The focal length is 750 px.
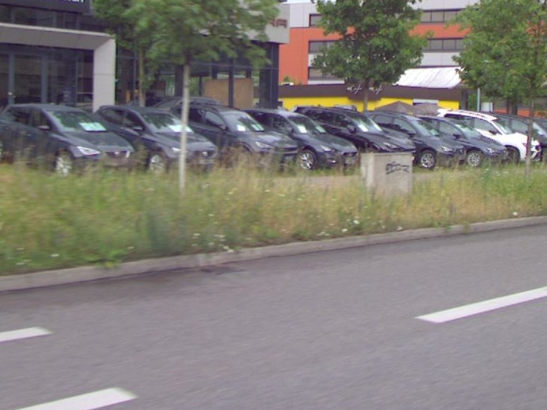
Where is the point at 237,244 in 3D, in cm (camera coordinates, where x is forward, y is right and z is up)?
(950, -45, -48)

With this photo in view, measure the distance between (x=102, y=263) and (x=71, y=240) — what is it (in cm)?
48

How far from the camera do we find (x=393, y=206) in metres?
12.1

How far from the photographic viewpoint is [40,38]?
26.5m

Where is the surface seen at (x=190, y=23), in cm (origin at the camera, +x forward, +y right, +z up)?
(1091, -124, 258)

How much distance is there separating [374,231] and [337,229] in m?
0.71

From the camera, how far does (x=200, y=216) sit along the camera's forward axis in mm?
9954

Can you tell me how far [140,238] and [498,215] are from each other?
7.64m

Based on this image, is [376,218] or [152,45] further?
[376,218]

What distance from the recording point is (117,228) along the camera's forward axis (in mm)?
8702

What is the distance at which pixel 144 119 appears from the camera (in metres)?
18.1

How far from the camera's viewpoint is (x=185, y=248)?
899 centimetres

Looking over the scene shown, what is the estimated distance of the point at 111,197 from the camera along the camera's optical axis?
366 inches

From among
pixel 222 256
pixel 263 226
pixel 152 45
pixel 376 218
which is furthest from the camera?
pixel 376 218

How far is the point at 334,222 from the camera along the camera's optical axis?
35.4 feet

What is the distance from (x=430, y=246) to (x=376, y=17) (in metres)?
17.4

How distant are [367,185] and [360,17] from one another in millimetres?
17487

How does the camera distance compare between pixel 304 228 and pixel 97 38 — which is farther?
pixel 97 38

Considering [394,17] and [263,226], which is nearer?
[263,226]

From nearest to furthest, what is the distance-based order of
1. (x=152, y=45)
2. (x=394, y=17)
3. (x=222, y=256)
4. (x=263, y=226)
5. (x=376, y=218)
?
(x=222, y=256) → (x=263, y=226) → (x=152, y=45) → (x=376, y=218) → (x=394, y=17)

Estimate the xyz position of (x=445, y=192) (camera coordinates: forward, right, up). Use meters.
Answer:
(14.34, 3.21, 0.24)

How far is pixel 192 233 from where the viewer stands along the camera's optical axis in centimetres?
926

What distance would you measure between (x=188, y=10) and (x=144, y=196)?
2.44m
